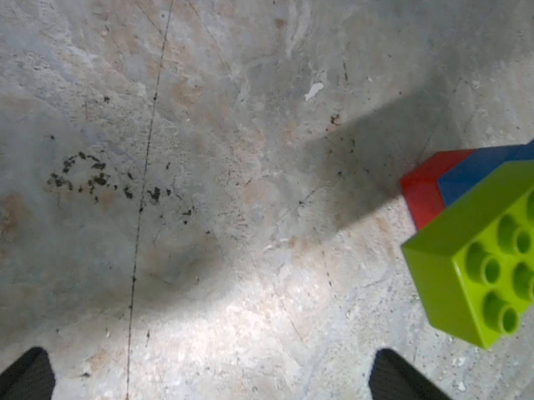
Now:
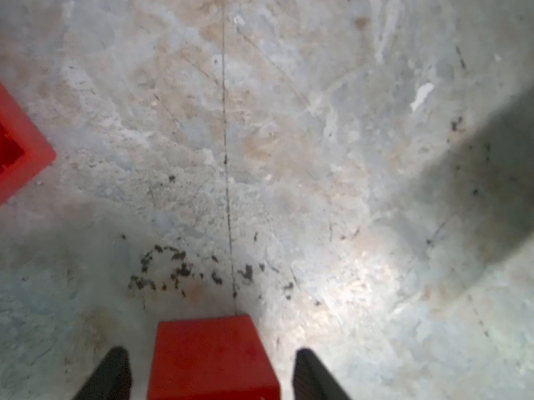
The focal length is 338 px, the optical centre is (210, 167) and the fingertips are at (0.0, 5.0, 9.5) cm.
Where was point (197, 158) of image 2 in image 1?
[132, 88]
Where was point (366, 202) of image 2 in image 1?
[260, 160]
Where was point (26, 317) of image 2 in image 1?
out of view
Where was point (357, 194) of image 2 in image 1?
[254, 152]
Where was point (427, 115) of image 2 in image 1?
[315, 106]
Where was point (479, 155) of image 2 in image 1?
[346, 146]
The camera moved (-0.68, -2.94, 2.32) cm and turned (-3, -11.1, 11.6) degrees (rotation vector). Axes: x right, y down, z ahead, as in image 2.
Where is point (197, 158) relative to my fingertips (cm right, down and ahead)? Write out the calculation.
Match in image 1: (132, 88)
Lens distortion: small
With the camera's turn undone = (132, 88) rotated by (3, 11.1, -11.6) degrees = (182, 82)
Shift in y = 82 - 158 = -76 px
Pixels from centre = 82 - 167 = -85 px
Depth = (focal length * move down - pixels from centre * move ahead) / shift = (338 * (-2.94) - (-85) * 2.32) / (-76) = (-993.72 - (-197.2)) / (-76) = -796.52 / (-76) = 10.5 cm
Right of the camera = (x - centre x) * depth / focal length = (197 - 210) * 10.5 / 338 = -0.4 cm
Down from the camera = (y - centre y) * depth / focal length = (158 - 167) * 10.5 / 338 = -0.3 cm
Offset = (right, down, depth) - fingertips = (-0.4, -0.3, 10.5) - (0.0, 5.0, 9.5) = (-0.4, -5.3, 1.0) cm
Between the fingers? no
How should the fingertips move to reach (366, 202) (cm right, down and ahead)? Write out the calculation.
Match in image 1: (260, 160)
Lens distortion: small
With the camera's turn undone = (260, 160) rotated by (3, 11.1, -11.6) degrees = (325, 124)
Shift in y = 124 - 202 = -78 px
Pixels from centre = 124 - 167 = -43 px
Depth = (focal length * move down - pixels from centre * move ahead) / shift = (338 * (-2.94) - (-43) * 2.32) / (-78) = (-993.72 - (-99.76)) / (-78) = -893.96 / (-78) = 11.5 cm
Right of the camera = (x - centre x) * depth / focal length = (366 - 210) * 11.5 / 338 = 5.3 cm
Down from the camera = (y - centre y) * depth / focal length = (202 - 167) * 11.5 / 338 = 1.2 cm
Offset = (right, down, depth) - fingertips = (5.3, 1.2, 11.5) - (0.0, 5.0, 9.5) = (5.3, -3.8, 2.0) cm
Between the fingers? no
